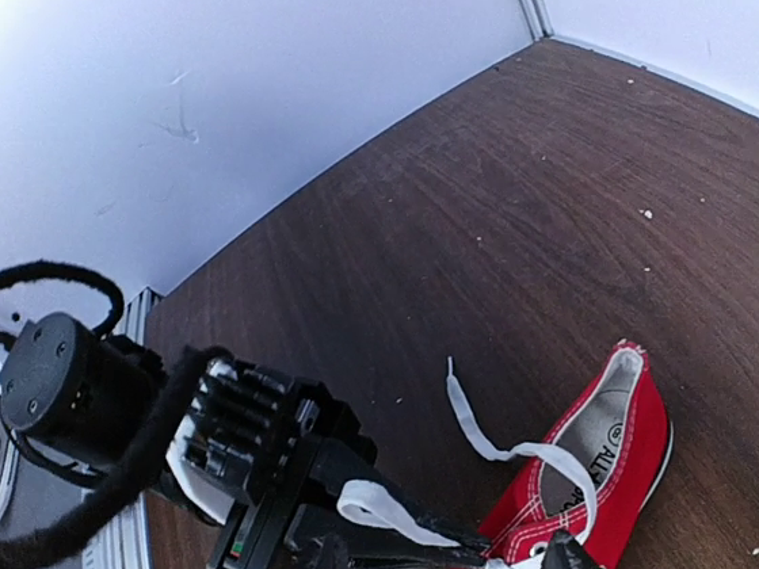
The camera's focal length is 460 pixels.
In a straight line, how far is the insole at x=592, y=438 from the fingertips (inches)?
About 5.1 in.
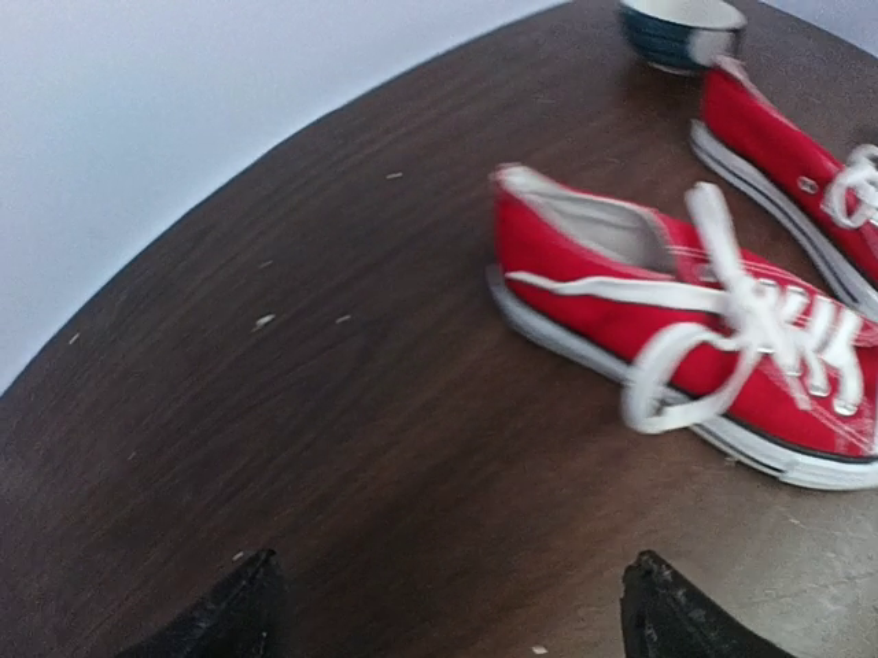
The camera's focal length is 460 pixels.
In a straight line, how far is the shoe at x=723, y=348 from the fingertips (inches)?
About 5.3 in.
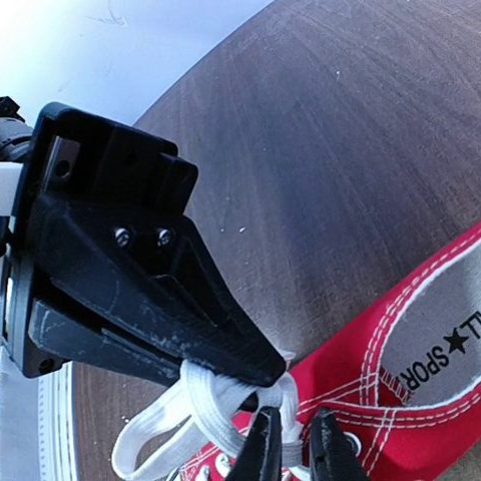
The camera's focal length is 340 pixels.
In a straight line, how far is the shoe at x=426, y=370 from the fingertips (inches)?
About 2.5 in.
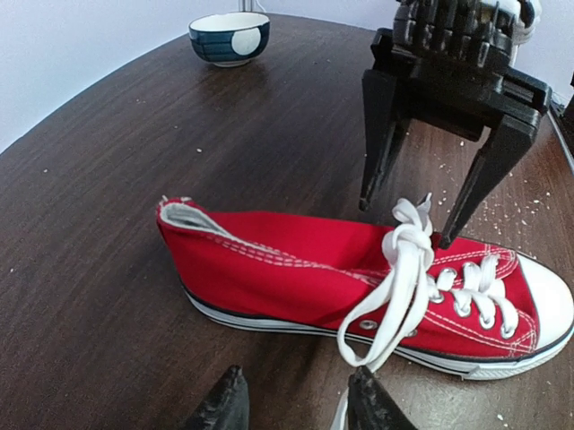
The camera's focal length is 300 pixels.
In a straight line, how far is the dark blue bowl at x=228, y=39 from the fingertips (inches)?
About 14.7 in.
